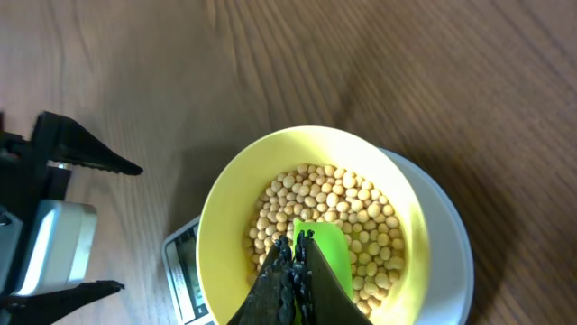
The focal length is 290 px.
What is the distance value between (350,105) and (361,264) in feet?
0.430

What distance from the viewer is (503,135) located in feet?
0.628

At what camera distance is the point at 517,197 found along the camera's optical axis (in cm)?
18.1

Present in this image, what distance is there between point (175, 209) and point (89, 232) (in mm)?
133

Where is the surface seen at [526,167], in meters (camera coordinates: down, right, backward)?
(0.004, 0.152, -0.182)

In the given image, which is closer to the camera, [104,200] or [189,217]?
[189,217]

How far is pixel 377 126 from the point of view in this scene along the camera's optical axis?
22.6 centimetres

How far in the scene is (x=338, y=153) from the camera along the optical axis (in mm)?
163

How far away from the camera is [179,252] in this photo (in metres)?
0.249

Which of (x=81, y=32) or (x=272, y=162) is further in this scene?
(x=81, y=32)

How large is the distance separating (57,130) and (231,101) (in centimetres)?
14.4

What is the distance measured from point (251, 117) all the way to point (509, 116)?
0.199 m

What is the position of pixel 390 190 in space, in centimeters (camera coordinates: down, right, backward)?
(1.5, 5.3, -14.7)

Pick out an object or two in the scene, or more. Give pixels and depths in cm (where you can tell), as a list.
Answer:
- yellow bowl [216,212]: 17.1 cm
- green scoop [326,257]
- scale [451,262]: 15.3 cm

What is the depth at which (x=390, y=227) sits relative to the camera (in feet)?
0.514

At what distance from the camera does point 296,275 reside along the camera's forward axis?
0.076 m

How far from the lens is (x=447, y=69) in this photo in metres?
0.216

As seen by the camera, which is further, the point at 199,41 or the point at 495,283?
the point at 199,41
